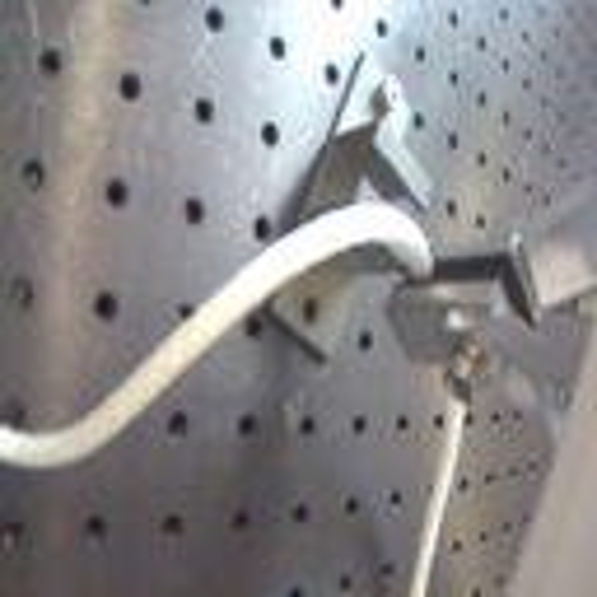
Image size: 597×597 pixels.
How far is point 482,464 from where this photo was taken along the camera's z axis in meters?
0.24

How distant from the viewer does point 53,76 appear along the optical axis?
0.13m

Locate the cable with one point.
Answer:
[179, 352]

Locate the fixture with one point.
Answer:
(361, 174)

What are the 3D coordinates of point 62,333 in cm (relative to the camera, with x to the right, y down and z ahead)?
(-6.5, 0.6, 12.2)

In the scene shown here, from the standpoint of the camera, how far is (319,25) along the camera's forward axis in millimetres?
171

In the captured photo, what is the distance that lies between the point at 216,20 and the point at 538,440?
251mm

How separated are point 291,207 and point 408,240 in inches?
2.11

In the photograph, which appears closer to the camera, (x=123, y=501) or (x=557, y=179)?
(x=123, y=501)

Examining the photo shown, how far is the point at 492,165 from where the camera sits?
23.7cm

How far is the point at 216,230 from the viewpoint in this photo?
14.9cm

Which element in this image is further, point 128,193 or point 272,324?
point 272,324

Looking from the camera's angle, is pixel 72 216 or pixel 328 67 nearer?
pixel 72 216

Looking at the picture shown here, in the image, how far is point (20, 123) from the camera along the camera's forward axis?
0.372 feet

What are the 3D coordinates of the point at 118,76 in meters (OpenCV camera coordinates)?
(-0.053, -0.049, 0.129)

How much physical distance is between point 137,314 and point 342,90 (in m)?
0.10

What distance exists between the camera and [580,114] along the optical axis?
315 millimetres

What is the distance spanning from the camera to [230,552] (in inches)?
6.02

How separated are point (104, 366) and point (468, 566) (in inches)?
7.80
